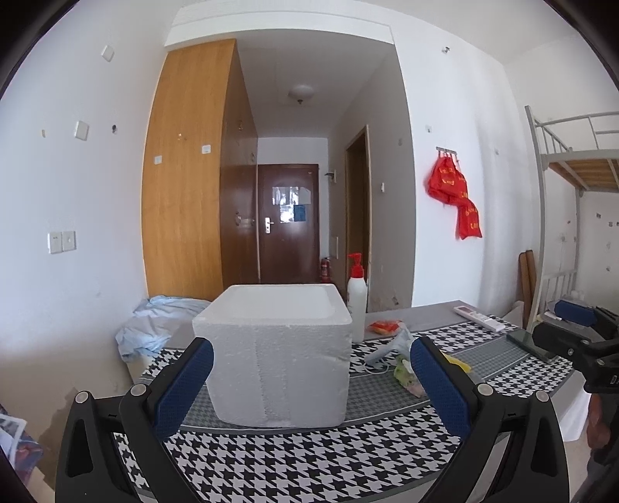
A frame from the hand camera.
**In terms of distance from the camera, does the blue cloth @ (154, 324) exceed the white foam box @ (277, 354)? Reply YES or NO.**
YES

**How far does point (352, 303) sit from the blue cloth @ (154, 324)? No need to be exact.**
114 cm

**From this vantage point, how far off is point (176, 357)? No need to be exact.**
43 cm

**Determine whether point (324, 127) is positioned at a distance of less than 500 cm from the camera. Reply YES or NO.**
YES

